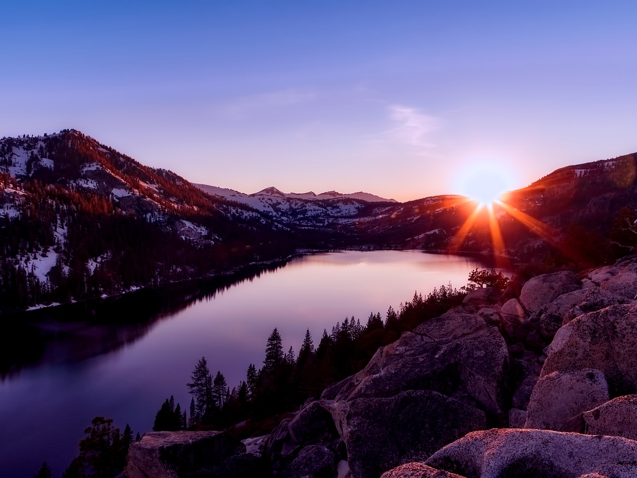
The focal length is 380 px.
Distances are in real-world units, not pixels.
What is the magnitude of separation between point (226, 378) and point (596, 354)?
2180 inches

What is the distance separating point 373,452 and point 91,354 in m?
74.6

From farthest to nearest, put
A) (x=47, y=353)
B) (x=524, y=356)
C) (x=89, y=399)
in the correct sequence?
(x=47, y=353) > (x=89, y=399) > (x=524, y=356)

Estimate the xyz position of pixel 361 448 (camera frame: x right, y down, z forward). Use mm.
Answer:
(1324, 6617, 12168)

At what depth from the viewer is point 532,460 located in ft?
21.3

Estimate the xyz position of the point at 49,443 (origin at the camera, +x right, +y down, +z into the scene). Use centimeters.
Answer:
(-3017, 2293, 4170)

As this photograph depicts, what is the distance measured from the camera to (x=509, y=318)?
21.5 m

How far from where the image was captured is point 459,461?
7.51m

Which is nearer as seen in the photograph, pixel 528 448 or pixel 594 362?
pixel 528 448

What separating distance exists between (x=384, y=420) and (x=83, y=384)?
60.9 meters

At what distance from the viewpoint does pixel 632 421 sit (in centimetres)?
724

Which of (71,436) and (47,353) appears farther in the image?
(47,353)

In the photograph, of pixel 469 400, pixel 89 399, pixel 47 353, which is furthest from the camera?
pixel 47 353

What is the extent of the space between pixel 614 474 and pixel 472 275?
49929 mm

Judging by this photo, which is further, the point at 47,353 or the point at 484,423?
the point at 47,353

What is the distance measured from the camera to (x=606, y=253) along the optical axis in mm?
44688

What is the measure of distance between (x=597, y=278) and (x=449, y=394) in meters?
13.9

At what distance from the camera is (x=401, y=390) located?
15.2 meters

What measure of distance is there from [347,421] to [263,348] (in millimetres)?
60811

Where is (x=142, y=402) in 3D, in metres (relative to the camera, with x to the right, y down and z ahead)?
(-24.00, 22.20, 51.19)

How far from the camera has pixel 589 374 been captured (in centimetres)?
968

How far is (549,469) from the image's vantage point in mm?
6377

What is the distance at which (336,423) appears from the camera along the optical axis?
15.0 meters
